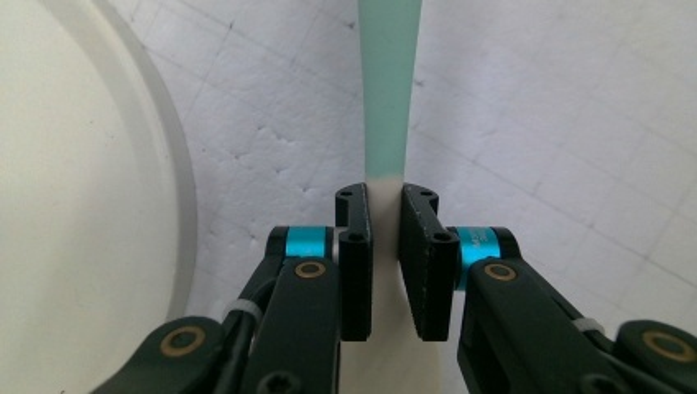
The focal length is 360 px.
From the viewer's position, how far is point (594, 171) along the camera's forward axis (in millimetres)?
124

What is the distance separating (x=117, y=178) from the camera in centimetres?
11.3

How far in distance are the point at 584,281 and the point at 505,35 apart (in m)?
0.091

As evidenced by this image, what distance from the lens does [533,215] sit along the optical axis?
0.410 feet

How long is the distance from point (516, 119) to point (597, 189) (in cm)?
3.8

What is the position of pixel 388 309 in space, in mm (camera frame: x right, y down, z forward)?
(12, 34, 106)

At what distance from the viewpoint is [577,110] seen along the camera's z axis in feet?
0.399

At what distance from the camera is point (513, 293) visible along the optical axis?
0.064 meters

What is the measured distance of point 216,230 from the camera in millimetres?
125

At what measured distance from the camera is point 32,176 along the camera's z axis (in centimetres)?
11.3

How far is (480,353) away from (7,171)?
0.479 feet

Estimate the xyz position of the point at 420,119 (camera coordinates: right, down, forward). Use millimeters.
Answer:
(24, -27, 121)

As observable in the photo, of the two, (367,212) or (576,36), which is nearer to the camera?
(367,212)

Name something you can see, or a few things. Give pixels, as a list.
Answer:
- mint-green handle [387, 81]

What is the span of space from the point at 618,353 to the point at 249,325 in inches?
2.38

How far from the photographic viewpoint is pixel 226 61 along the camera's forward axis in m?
0.119
